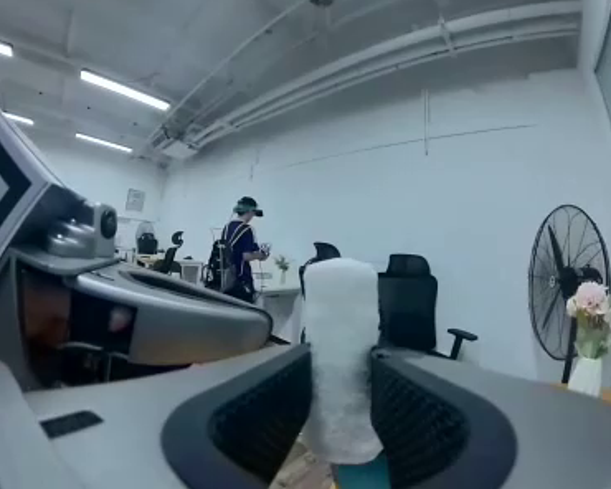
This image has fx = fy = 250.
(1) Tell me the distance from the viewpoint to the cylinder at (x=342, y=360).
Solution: 11cm
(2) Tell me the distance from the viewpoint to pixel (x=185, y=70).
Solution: 298cm
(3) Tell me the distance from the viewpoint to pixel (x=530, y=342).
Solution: 125cm
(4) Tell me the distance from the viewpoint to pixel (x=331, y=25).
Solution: 190cm
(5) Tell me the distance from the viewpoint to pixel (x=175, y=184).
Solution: 594cm
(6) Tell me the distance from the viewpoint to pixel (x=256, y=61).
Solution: 279cm
